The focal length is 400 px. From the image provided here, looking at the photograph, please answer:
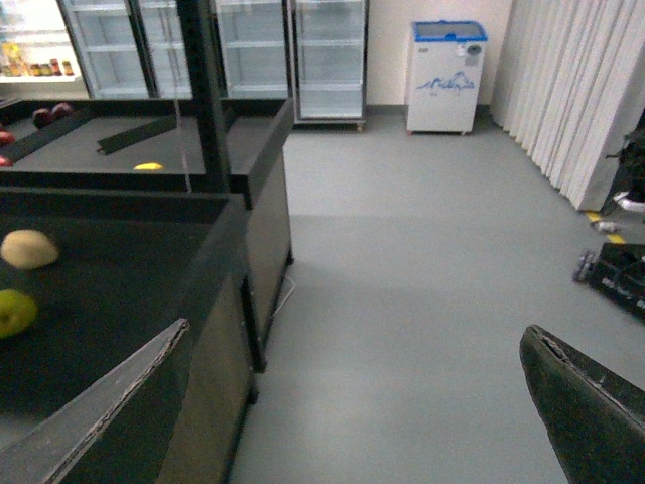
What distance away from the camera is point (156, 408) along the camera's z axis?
0.08 meters

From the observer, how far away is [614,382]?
0.250ft

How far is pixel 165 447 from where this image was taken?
0.09m

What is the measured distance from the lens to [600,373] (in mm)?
78

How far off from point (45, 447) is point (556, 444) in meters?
0.10

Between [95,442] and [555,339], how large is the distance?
93 mm

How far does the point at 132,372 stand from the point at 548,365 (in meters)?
0.09

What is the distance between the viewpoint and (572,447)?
8.2cm

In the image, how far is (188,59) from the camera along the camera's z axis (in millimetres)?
807

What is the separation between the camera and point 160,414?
83 mm

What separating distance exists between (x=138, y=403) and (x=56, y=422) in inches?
0.52

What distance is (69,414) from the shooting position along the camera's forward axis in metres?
0.07

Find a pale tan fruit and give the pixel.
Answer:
(27, 248)

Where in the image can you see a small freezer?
[448,76]

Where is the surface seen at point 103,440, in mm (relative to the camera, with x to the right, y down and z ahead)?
(-37, 32, 66)

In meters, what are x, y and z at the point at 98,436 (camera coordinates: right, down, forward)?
(-0.037, 0.031, 0.065)
